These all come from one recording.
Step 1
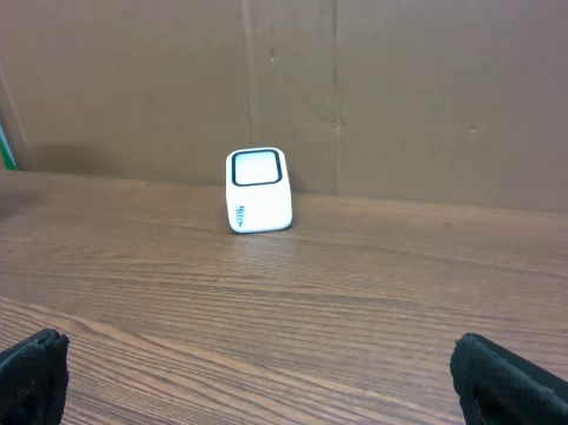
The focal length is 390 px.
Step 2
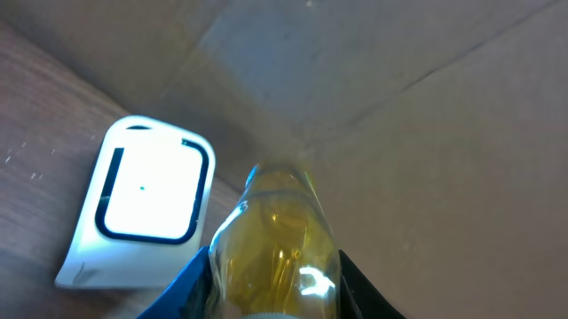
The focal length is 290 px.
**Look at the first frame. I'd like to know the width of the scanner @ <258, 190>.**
about 91 mm

